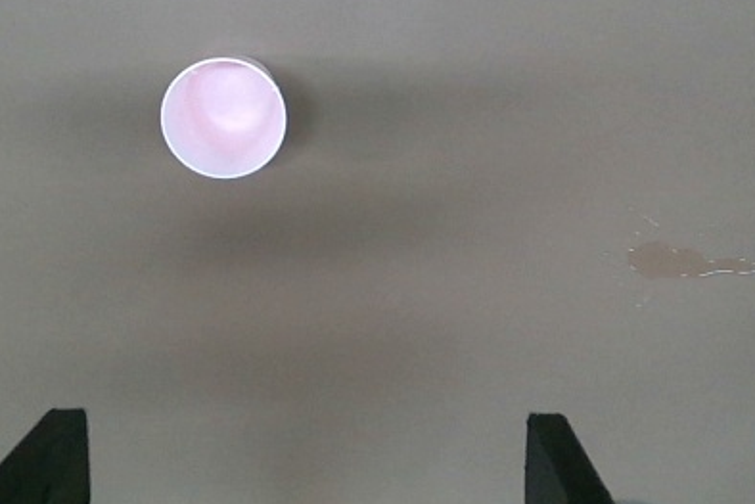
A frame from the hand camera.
TCP advance needed to reach the pink cup seen at (223, 106) - 371mm
left/right shift for the pink cup seen at (223, 106) - left by 87mm
